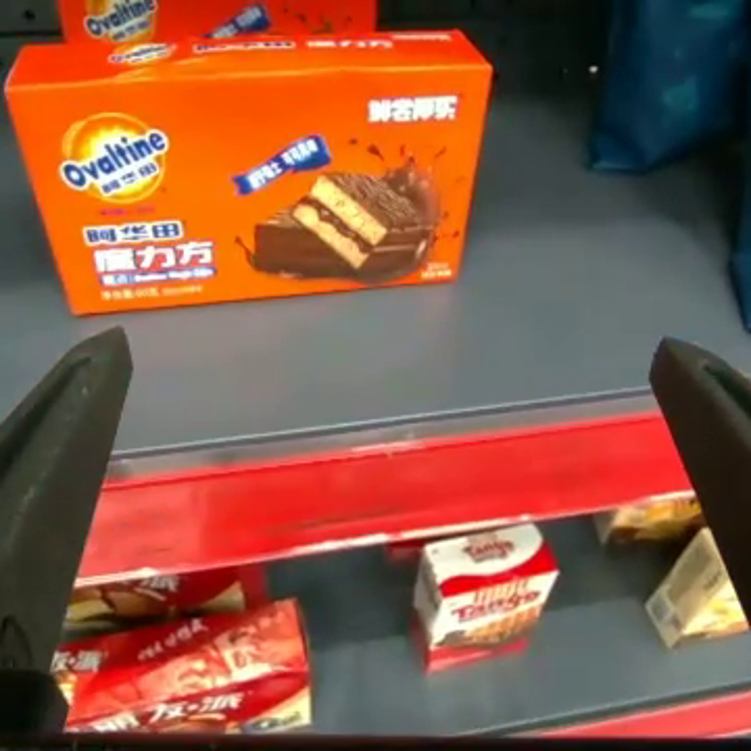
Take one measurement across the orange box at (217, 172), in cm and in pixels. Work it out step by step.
True size ≈ 17.9 cm
Opposite edges: (32, 181), (476, 160)
Apparent size = sqrt((476 - 32)^2 + (181 - 160)^2) = 444 px
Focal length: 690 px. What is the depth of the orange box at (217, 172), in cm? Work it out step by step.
Depth = focal length * true size / apparent size = 690 * 17.9 / 444 = 27.8 cm
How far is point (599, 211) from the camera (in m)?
0.381
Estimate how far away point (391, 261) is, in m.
0.316
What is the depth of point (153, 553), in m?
0.257
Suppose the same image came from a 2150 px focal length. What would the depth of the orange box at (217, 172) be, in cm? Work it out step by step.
Depth = focal length * true size / apparent size = 2150 * 17.9 / 444 = 86.7 cm
